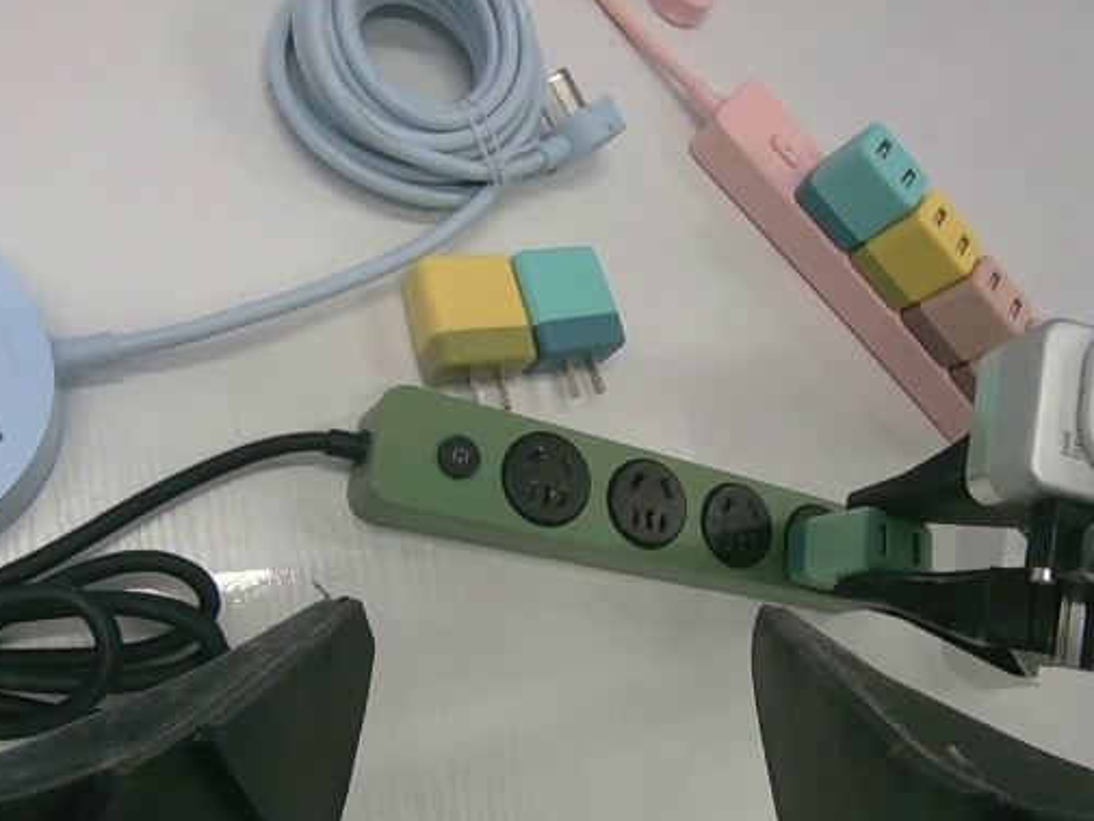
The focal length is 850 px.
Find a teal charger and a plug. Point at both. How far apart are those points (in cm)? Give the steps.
Teal charger: at (568, 302), depth ≈ 34.3 cm
Plug: at (828, 551), depth ≈ 34.5 cm
Difference in the image plane ≈ 14.6 cm
Depth difference = 34.5 - 34.3 = 0.2 cm
Distance = sqrt(difference in the image plane^2 + depth difference^2) = sqrt(14.6^2 + 0.2^2) = 14.6 cm
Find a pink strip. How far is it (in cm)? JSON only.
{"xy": [793, 176], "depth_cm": 42.4}
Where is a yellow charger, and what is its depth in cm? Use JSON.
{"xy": [466, 317], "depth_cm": 31.9}
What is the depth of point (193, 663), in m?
0.270
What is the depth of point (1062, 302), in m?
0.569
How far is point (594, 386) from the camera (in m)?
0.370
